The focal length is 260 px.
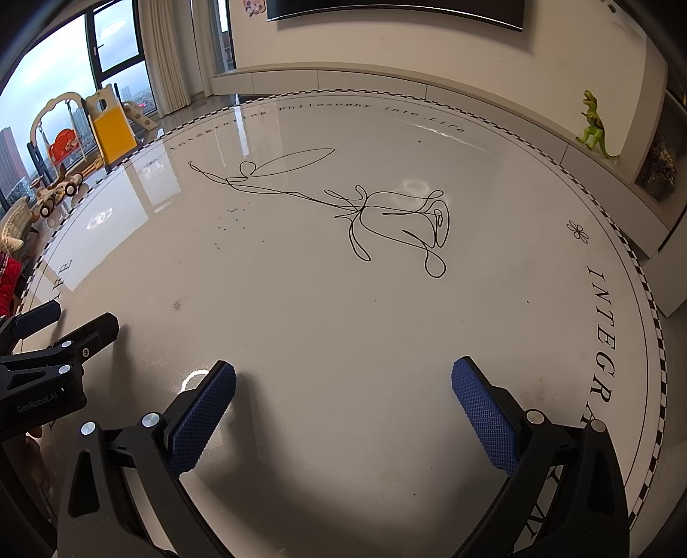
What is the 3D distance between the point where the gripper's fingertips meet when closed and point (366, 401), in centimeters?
2.9

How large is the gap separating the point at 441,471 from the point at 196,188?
27.0 centimetres

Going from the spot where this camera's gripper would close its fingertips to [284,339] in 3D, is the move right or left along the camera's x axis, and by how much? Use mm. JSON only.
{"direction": "left", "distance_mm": 29}

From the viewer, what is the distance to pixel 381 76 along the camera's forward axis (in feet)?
2.935

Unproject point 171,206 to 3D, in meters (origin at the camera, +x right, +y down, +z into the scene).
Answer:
(-0.154, -0.074, 0.187)

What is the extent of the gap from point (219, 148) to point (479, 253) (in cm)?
29.4

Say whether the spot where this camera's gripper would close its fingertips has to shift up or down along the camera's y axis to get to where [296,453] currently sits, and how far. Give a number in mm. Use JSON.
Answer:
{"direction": "down", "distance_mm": 29}

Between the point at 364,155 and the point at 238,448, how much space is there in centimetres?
24.4

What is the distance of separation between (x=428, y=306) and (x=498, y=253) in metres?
0.072

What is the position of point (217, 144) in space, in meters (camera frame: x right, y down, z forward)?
(-0.160, -0.182, 0.264)

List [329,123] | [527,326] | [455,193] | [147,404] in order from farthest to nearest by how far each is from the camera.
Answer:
[329,123]
[455,193]
[527,326]
[147,404]

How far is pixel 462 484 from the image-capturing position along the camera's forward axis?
7.9 centimetres

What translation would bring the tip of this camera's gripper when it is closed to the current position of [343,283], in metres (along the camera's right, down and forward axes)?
(-0.002, -0.040, 0.009)

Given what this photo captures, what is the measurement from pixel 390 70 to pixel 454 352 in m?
1.397

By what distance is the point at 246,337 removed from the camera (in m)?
0.119

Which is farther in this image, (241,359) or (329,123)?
(329,123)

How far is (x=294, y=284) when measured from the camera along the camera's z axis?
138 mm

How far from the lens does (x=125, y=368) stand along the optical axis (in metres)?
0.104

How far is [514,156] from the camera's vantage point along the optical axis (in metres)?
0.257

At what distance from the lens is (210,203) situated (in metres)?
0.185

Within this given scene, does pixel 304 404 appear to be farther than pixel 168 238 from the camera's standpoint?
No

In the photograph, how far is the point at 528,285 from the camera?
138mm

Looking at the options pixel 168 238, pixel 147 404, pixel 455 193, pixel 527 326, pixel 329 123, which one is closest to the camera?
pixel 147 404

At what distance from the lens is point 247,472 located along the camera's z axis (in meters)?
0.083

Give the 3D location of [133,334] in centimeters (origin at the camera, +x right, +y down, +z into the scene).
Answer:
(-12.5, 2.6, 11.7)

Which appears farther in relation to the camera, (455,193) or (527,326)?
(455,193)

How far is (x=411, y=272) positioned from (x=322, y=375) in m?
0.074
